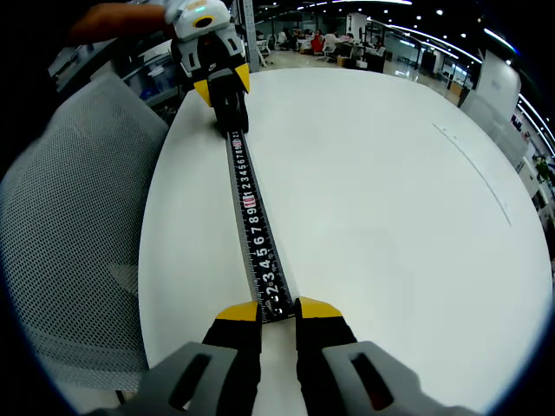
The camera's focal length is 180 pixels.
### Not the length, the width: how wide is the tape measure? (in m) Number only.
0.027

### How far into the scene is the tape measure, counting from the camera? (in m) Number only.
0.130

